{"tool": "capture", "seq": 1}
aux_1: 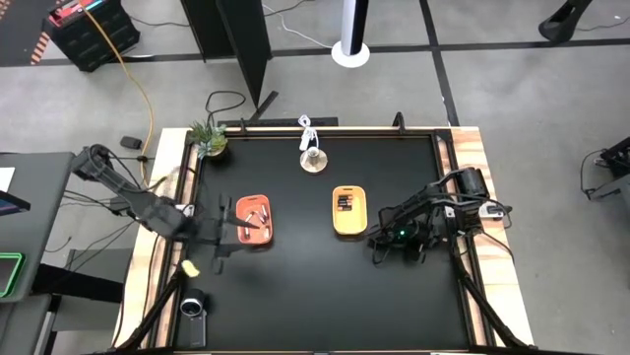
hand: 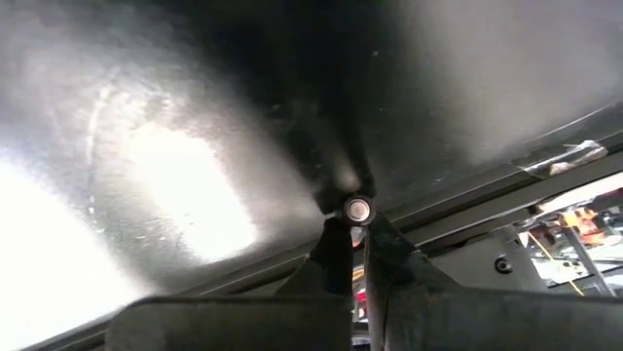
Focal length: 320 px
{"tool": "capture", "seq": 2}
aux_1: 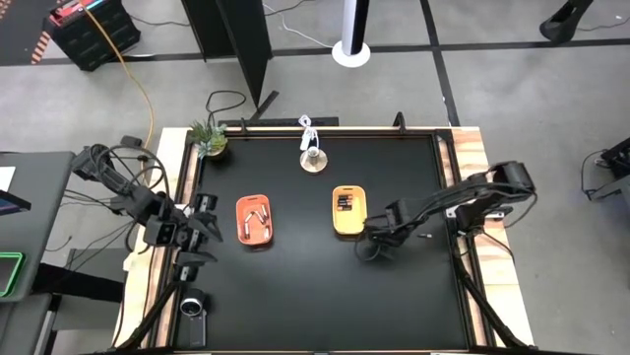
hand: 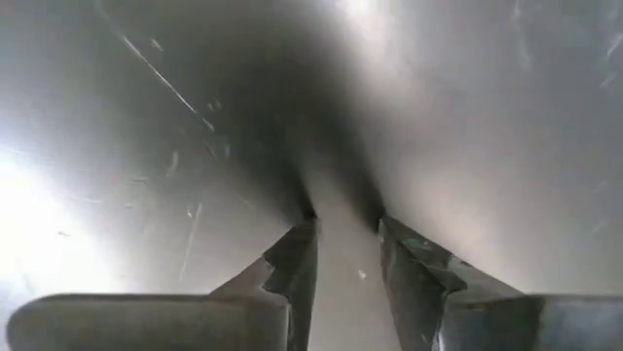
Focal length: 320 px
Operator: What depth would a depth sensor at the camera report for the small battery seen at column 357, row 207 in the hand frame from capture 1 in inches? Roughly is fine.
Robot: Somewhere near 4 in.
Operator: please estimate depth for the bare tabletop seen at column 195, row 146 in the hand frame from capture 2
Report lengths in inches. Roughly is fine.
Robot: I'd estimate 4 in.
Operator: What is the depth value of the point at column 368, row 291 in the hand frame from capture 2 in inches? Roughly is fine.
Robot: 5 in, roughly.
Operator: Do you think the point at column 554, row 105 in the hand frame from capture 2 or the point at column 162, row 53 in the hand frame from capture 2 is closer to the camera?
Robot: That would be the point at column 162, row 53 in the hand frame from capture 2.
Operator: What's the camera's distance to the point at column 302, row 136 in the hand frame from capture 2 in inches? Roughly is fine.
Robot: Looks like 4 in.
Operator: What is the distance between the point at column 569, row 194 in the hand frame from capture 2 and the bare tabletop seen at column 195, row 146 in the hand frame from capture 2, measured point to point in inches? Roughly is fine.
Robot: Looks like 5 in.
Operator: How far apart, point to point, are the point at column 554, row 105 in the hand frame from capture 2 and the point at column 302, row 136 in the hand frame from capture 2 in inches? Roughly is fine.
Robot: roughly 3 in
